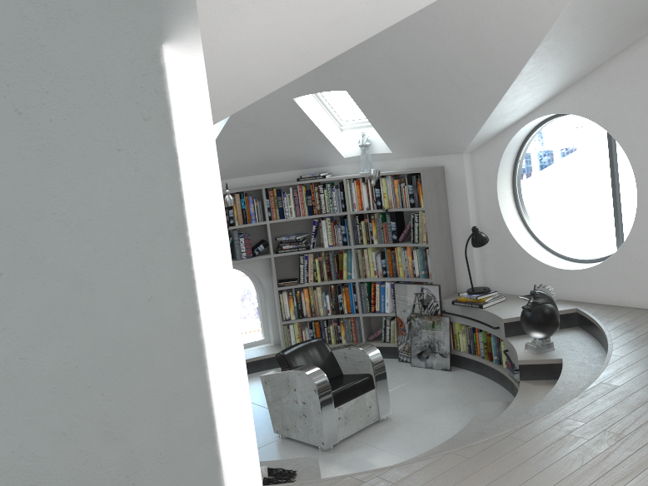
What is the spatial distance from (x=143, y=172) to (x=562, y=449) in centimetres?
278

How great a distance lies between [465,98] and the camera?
20.8ft

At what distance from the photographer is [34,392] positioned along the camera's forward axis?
230 cm

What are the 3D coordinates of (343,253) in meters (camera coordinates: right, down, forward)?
(0.22, 0.11, 8.25)

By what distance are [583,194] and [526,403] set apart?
21.7 m

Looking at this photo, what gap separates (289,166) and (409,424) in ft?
10.9

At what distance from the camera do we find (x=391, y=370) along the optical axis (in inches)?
307

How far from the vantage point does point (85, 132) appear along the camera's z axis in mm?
2360

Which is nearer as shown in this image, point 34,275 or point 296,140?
point 34,275

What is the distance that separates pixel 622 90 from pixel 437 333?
9.76 feet

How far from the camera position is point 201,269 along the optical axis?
2.65m

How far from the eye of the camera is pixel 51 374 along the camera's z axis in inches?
91.5

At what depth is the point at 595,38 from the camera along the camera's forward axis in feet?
18.1

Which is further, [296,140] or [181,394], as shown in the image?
[296,140]

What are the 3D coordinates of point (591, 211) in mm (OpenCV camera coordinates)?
(9309, -1089, 25588)

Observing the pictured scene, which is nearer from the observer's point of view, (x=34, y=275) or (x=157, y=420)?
(x=34, y=275)

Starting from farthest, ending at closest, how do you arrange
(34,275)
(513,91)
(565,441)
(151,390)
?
1. (513,91)
2. (565,441)
3. (151,390)
4. (34,275)

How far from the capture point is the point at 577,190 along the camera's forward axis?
84.7 ft

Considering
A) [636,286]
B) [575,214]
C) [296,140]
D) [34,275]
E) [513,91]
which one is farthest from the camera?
[575,214]

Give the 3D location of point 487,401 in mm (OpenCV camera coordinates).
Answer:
(1460, 1412, 6646)

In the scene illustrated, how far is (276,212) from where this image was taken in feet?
27.2

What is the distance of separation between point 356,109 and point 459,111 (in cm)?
1528

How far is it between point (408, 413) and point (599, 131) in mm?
32240
